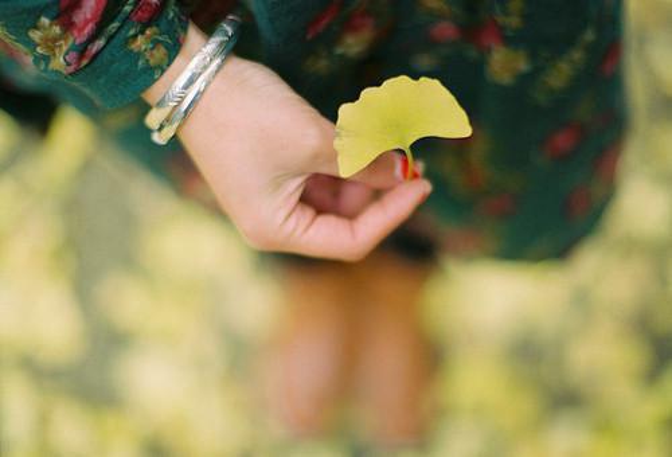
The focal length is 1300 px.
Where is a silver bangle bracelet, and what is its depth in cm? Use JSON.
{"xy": [192, 82], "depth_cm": 55.3}
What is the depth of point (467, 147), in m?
0.706
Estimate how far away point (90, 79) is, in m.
0.551
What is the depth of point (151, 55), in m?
0.549
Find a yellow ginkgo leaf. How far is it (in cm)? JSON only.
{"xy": [395, 121], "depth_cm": 52.6}
